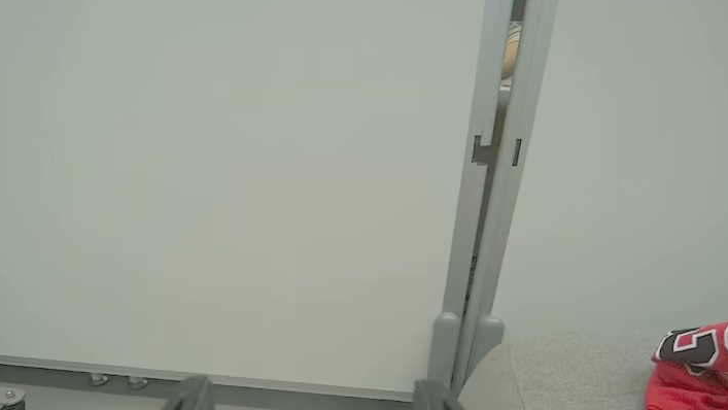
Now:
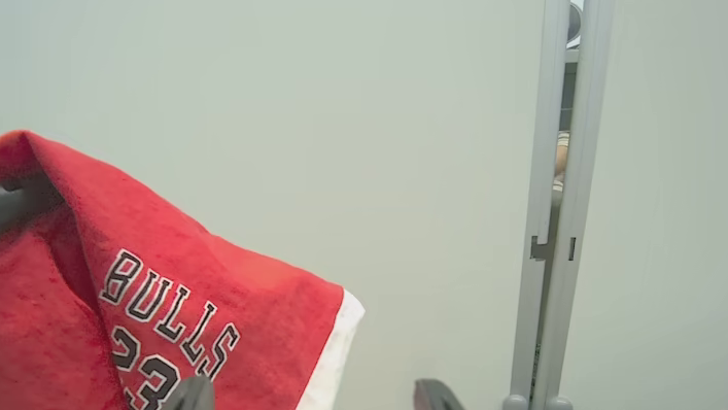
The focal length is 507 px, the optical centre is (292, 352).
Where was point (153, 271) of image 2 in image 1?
moved
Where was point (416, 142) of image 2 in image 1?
[351, 16]
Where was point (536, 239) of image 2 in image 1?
[480, 140]
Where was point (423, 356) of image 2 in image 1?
[355, 271]
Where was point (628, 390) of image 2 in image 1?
[560, 309]
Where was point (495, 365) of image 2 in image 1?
[428, 280]
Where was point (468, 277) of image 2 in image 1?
[403, 183]
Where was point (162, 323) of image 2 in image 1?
moved
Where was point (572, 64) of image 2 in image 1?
out of view
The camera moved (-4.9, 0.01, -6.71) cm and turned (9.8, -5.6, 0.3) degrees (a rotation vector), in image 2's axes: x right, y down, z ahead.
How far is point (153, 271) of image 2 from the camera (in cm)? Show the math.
Same point in image 1: it moved, so can't triangulate
Depth by eye ≈ 17.5 cm
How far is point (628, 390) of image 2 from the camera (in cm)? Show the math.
Same point in image 1: (560, 309)
Lens distortion: small
With the camera's turn undone = (560, 309) rotated by (-9.8, 5.6, -0.3) degrees = (627, 394)
Shift in y = 394 - 390 = 4 px, too small to triangulate
Depth by eye ≈ 79.7 cm
